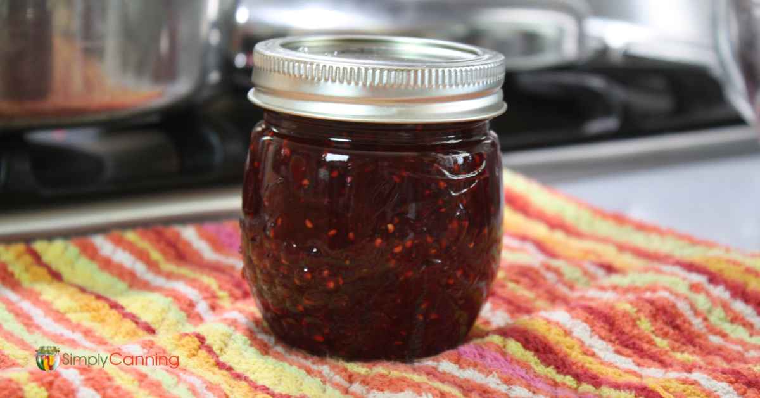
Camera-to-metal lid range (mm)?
About 390 mm
